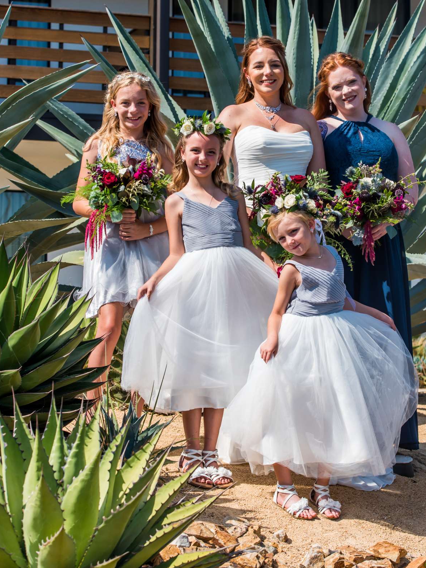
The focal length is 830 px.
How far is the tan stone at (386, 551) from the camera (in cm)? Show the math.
Endpoints: (370, 546), (405, 556)
Physical size ~ 12.8 cm
Size in pixels = sqrt((405 - 370)**2 + (556 - 546)**2) = 36 px
Distance = focal length * physical size / size in pixels = 830 * 12.8 / 36 = 295.1 cm
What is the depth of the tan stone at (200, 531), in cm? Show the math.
Endpoints: (188, 526), (214, 536)
Physical size ~ 9.7 cm
Size in pixels = sqrt((214 - 188)**2 + (536 - 526)**2) = 28 px
Distance = focal length * physical size / size in pixels = 830 * 9.7 / 28 = 287.5 cm
